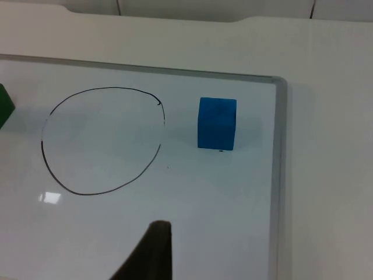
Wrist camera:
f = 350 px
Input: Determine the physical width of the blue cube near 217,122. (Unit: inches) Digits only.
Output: 1.9
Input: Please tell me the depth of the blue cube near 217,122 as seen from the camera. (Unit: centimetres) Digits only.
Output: 44.4
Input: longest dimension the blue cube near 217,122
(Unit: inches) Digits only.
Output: 2.7
